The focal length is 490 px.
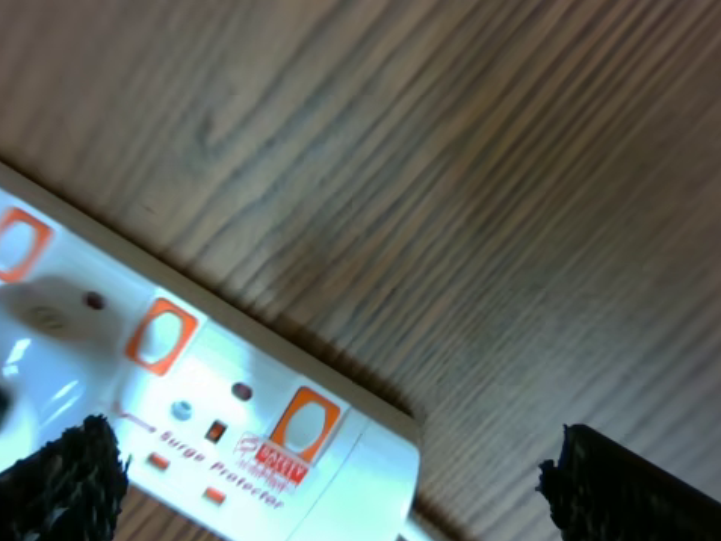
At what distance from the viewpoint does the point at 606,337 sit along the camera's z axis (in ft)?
0.56

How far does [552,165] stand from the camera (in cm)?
15.9

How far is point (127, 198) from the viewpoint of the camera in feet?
0.56

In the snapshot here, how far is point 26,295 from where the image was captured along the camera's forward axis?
136 millimetres

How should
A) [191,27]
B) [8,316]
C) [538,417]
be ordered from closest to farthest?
[8,316] < [191,27] < [538,417]

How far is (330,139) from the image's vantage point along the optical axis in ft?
0.53

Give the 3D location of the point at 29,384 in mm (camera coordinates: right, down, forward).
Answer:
(-85, 29, 122)

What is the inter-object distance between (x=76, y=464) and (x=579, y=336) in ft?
0.50

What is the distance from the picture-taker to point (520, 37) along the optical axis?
0.15 m

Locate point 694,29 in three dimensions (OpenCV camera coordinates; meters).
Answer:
(0.100, -0.072, 0.147)

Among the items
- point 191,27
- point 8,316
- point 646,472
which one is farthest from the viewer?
point 191,27

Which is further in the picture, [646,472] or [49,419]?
[49,419]

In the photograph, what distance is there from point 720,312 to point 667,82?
77mm

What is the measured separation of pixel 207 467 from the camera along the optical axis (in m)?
0.16

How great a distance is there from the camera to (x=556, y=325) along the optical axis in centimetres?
17.0

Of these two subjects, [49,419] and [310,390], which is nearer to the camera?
[49,419]

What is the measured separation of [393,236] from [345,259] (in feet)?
0.06

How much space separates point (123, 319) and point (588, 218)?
153 millimetres

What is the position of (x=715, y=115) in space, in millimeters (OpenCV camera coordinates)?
(109, -48, 152)

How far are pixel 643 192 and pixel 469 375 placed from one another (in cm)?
8.3

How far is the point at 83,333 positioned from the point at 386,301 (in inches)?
3.74

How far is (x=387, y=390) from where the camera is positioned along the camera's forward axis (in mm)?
179

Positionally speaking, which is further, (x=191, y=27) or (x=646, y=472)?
(x=191, y=27)
